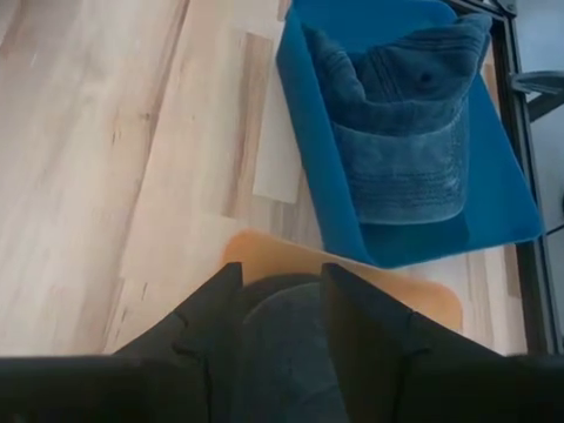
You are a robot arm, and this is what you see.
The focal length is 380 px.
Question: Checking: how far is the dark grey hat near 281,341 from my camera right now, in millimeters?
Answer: Roughly 238 mm from the viewpoint.

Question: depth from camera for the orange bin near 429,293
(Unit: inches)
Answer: Close to 11.6 in.

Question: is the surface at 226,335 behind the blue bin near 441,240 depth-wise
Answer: nope

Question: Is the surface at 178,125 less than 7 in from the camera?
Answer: nope

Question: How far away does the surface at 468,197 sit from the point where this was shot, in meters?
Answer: Approximately 0.409 m.

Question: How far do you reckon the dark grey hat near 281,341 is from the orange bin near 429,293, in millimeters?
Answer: About 127 mm, straight-line.

